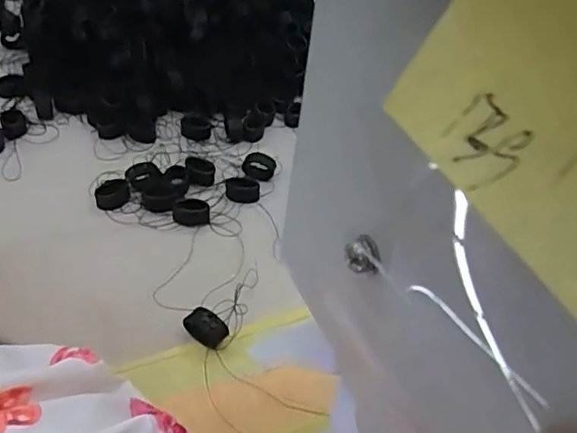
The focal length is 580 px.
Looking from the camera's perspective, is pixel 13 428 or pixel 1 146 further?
pixel 1 146

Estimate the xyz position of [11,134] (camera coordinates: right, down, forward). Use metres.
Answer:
(-0.173, -0.051, 0.361)

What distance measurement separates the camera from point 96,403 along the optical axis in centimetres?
18.9

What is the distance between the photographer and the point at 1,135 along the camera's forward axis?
0.36m

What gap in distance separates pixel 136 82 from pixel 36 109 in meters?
0.07

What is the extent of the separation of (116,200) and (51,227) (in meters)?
0.04

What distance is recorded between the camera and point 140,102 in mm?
388

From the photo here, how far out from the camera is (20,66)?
16.09 inches

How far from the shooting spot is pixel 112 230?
318mm

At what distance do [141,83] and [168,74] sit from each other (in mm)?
23

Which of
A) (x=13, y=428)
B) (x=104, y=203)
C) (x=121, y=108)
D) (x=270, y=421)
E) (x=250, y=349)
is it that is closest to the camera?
(x=13, y=428)

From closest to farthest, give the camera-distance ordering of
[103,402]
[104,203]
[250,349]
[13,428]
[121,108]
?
[13,428] → [103,402] → [250,349] → [104,203] → [121,108]

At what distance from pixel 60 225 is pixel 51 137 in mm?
85

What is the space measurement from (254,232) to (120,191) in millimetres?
82

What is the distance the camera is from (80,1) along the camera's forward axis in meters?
0.41

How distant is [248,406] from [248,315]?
46mm

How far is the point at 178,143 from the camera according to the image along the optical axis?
1.254 feet

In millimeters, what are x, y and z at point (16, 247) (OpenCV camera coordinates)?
(-142, 16, 300)

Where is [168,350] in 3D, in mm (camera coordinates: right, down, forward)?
(-56, 62, 267)

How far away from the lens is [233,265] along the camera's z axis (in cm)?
30.7

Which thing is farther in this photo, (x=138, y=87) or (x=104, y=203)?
(x=138, y=87)

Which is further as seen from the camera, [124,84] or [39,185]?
[124,84]

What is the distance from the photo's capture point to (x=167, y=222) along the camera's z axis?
1.072 feet
